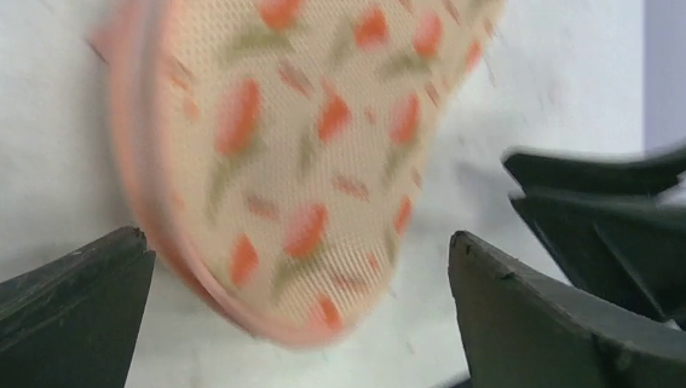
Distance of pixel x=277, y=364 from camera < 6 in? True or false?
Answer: false
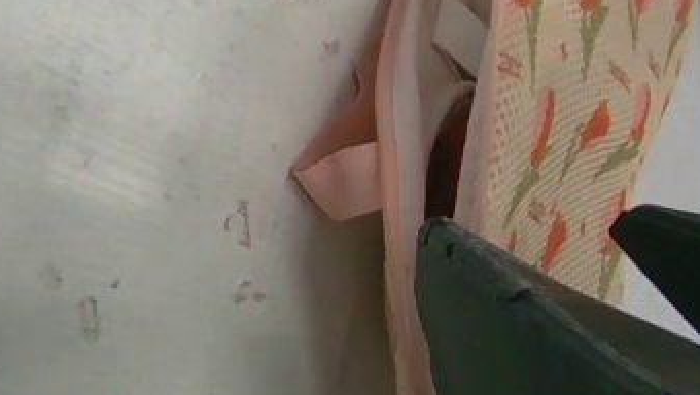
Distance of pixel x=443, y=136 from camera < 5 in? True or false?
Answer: false
